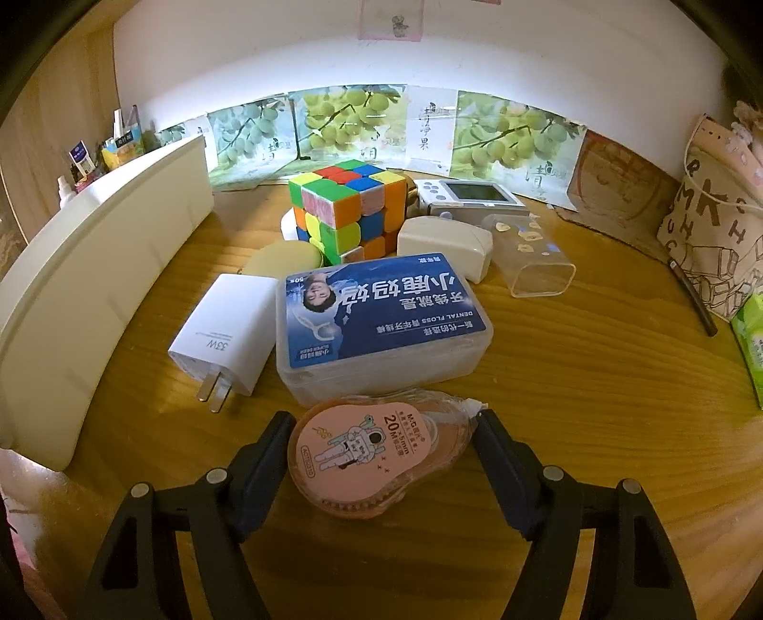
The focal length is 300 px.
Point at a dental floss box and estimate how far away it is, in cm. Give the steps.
Pixel: (382, 320)
Opposite edges: (276, 344), (482, 308)
Span in the image = sqrt((482 - 276)^2 + (344 - 308)^2) = 209 px
Real span: about 8.9 cm
Depth = focal length * real span / span in the image = 300 * 8.9 / 209 = 12.8 cm
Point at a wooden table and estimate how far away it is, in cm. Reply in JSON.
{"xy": [572, 391], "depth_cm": 13.6}
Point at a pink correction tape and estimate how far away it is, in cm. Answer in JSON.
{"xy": [372, 458], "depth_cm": 9.2}
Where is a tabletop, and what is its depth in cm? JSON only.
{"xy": [595, 382], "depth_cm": 13.9}
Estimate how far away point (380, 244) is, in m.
0.188
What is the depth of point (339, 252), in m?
0.168
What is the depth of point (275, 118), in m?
0.307
